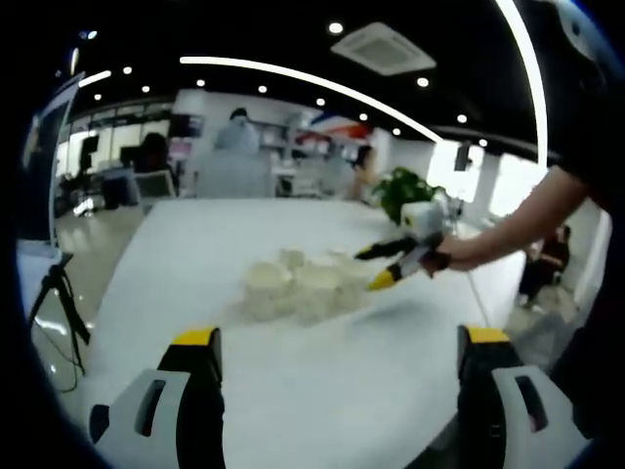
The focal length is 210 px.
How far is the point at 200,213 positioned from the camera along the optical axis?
2.375 feet

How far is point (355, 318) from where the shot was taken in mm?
372

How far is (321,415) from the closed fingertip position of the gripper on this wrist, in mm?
170

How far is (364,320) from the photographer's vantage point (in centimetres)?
36.9

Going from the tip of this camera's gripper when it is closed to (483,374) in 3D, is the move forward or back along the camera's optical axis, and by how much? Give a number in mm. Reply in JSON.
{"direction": "back", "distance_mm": 72}

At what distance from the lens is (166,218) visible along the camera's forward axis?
1.993 feet

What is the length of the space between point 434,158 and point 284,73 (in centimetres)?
446.4

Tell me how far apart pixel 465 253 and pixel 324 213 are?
2.642 feet

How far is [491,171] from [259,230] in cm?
554.8

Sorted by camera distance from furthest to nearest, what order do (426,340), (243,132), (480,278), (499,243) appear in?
(243,132), (480,278), (426,340), (499,243)

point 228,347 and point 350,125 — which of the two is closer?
point 228,347

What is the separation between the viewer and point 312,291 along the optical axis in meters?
0.31

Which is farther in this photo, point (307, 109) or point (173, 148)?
point (307, 109)

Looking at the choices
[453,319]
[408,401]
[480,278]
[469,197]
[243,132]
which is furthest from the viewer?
[469,197]

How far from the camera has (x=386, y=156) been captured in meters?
6.21

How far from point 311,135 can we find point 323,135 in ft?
1.20

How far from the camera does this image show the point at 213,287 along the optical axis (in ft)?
1.18

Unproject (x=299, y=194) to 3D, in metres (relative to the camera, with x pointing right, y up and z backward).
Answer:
(-0.472, 0.625, -2.797)

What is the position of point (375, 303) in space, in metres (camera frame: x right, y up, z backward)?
(0.090, -0.135, -0.426)

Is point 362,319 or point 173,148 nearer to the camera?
point 362,319

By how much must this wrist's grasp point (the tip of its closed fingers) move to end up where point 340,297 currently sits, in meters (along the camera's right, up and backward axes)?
(0.015, -0.053, -0.244)

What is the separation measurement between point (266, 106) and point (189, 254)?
16.190 ft

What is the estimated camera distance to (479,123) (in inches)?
128.93

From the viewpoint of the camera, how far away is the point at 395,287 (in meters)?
0.50

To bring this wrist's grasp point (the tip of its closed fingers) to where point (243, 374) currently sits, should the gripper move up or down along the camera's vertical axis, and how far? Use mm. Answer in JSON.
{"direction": "down", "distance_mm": 127}

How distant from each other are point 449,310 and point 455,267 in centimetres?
18.4

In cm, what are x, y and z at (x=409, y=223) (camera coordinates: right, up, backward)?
(13.8, 3.1, -36.0)
